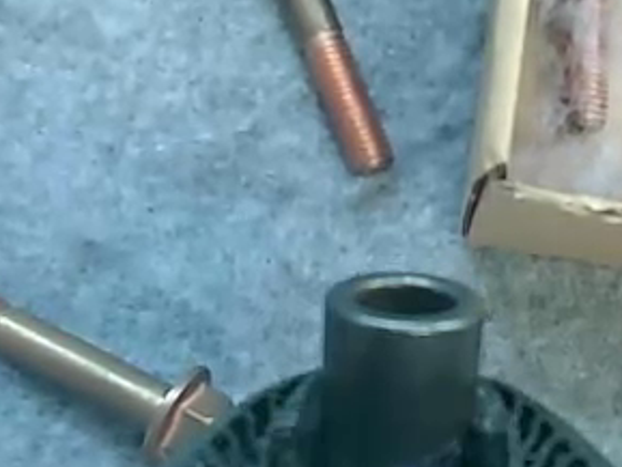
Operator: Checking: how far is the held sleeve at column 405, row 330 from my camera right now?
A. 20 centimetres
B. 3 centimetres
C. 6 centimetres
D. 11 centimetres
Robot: D
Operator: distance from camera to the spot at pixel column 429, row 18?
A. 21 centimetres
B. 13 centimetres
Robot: A
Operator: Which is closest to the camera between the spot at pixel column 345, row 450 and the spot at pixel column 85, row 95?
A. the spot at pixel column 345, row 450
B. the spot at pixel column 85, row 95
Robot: A
